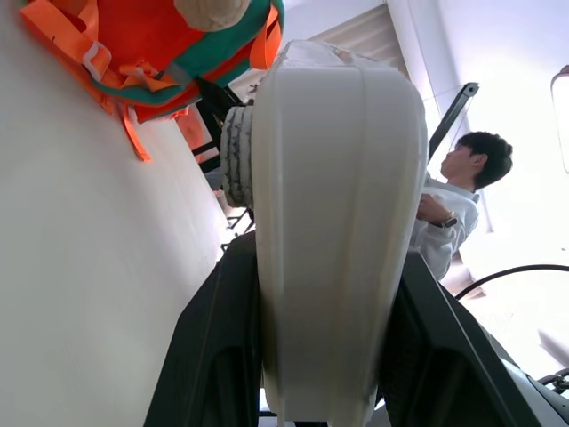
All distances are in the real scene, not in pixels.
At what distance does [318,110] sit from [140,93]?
0.390m

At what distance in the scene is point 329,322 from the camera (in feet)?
0.213

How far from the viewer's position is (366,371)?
0.071 meters

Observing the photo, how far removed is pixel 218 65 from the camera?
1.304 feet

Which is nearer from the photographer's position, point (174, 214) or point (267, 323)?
point (267, 323)

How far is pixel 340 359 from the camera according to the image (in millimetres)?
70

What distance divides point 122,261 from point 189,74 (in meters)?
0.229

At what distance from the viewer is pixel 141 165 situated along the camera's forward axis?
1.259ft

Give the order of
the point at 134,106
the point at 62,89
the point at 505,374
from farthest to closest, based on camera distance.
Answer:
the point at 134,106
the point at 62,89
the point at 505,374

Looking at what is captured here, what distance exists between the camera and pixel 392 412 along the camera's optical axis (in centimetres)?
6.5

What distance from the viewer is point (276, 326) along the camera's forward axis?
66 millimetres

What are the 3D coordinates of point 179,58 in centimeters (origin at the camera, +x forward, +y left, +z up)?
(38.5, 11.7, 17.4)

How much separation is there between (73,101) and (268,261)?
1.040 ft

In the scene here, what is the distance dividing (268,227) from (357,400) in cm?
4.6

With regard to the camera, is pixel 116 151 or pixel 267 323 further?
pixel 116 151

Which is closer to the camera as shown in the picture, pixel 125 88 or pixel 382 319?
pixel 382 319

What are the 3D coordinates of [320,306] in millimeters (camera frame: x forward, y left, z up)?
(63, -6, -16)

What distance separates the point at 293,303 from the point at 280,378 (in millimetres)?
22

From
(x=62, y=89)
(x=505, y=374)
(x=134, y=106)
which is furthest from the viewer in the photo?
(x=134, y=106)

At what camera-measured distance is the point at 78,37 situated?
32.0cm

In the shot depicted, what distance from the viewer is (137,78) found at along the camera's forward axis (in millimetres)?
383

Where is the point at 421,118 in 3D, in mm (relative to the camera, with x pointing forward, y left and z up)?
(58, -23, 16)

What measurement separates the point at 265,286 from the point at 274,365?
20mm
